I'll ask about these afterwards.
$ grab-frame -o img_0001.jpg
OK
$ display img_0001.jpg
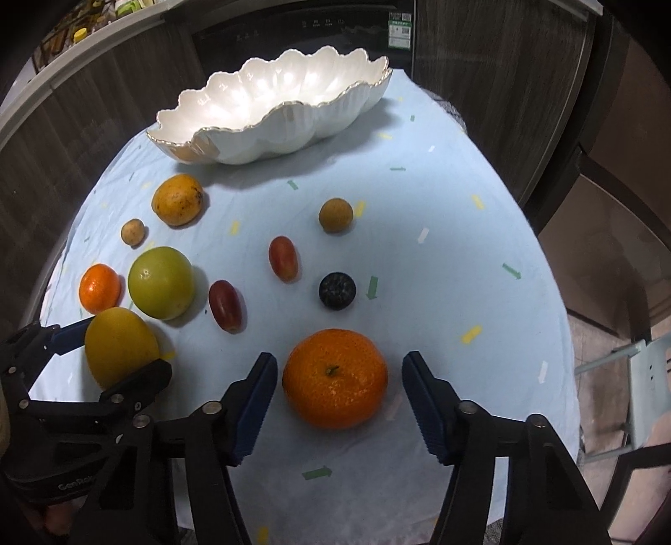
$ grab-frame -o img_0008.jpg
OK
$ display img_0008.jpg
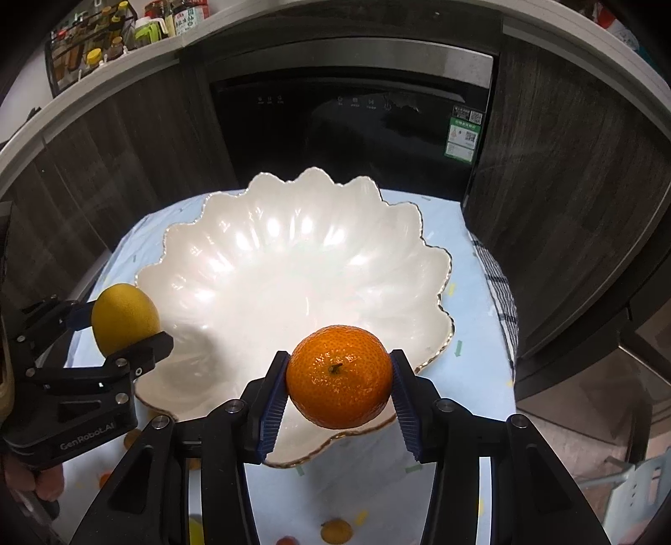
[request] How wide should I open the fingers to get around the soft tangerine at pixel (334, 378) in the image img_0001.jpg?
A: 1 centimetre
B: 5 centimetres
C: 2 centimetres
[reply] B: 5 centimetres
